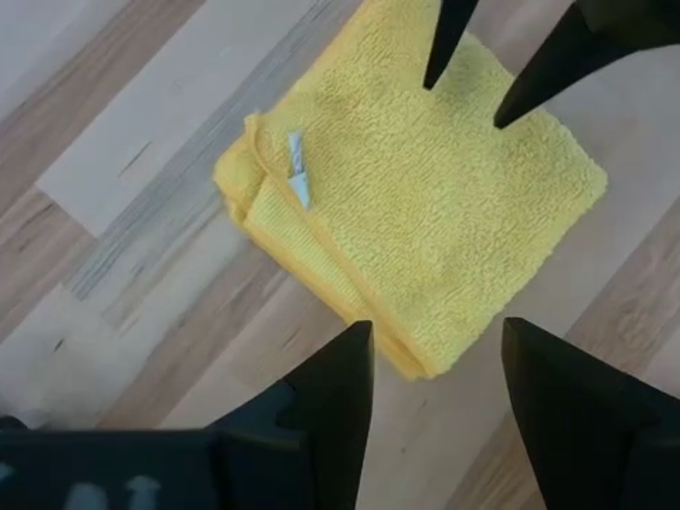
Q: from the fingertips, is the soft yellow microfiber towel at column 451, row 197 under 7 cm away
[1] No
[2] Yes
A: [1]
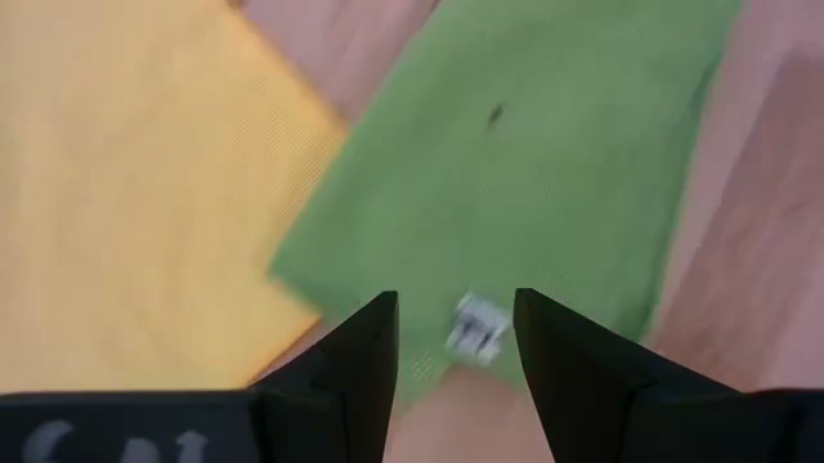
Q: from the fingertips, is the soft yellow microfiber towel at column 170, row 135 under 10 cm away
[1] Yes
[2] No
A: [2]
